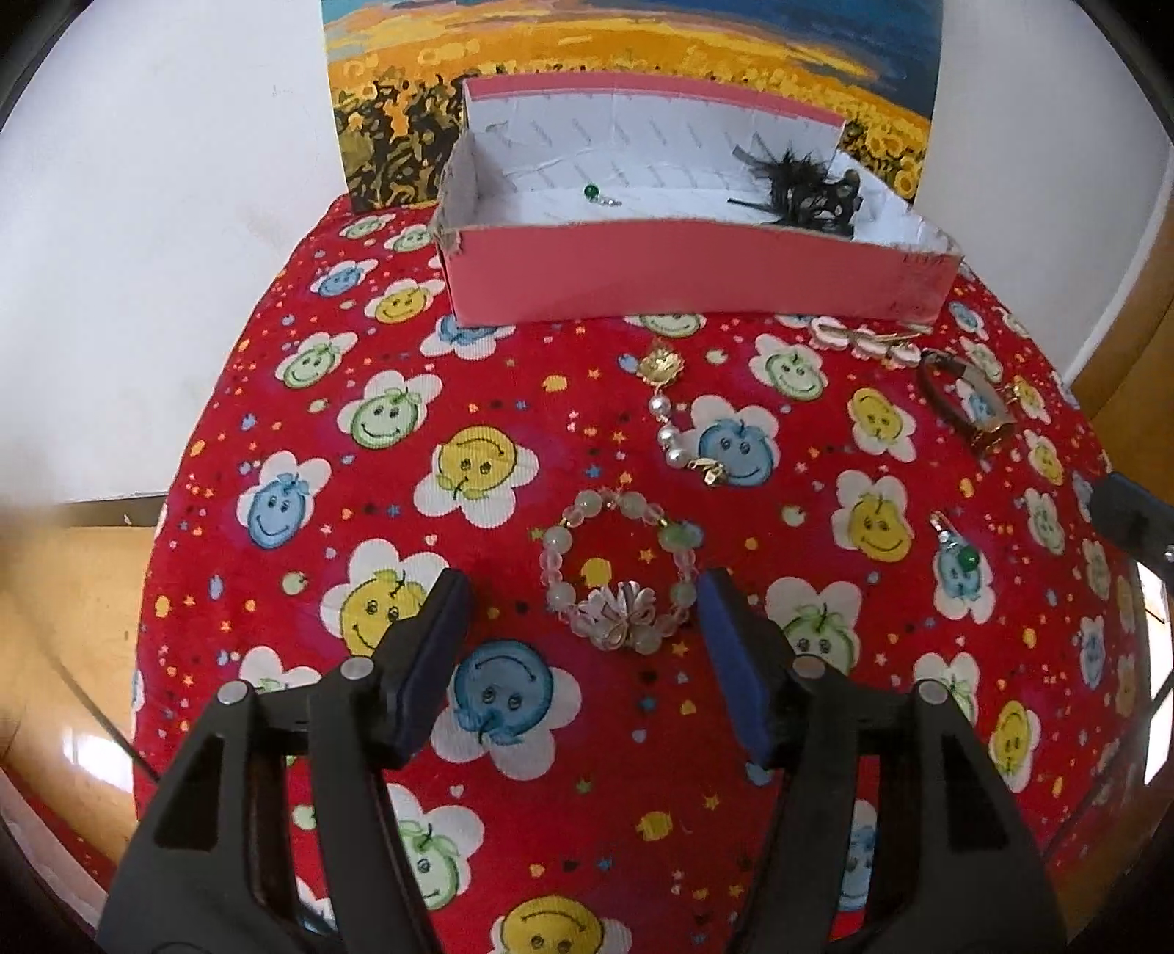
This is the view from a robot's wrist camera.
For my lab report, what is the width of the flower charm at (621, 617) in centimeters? 1.8
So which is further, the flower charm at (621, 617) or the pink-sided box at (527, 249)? pink-sided box
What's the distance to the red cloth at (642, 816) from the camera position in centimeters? 8.6
